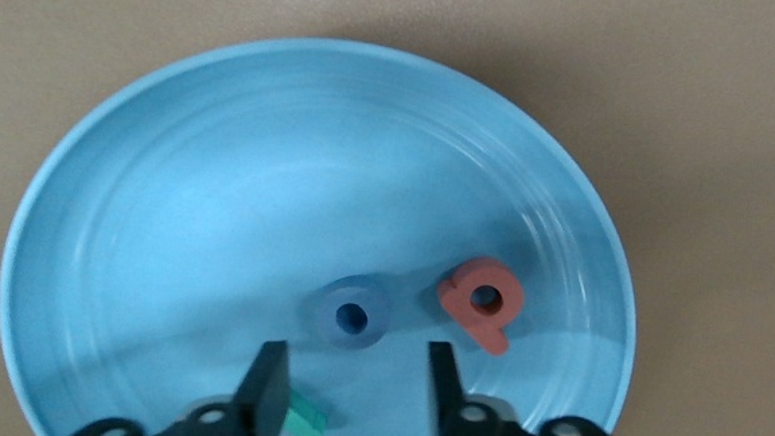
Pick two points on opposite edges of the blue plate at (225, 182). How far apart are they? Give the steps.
Actual span ~ 18.4 cm
Edges: (2, 264), (627, 264)
Span in the image = 627 - 2 = 625 px
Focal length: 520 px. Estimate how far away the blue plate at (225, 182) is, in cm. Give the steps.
Distance = focal length * actual span / span in the image = 520 * 18.4 / 625 = 15.3 cm
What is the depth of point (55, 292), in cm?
16.7
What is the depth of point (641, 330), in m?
0.187
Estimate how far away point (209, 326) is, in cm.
18.2
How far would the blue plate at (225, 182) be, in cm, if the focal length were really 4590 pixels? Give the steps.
Distance = focal length * actual span / span in the image = 4590 * 18.4 / 625 = 135.1 cm
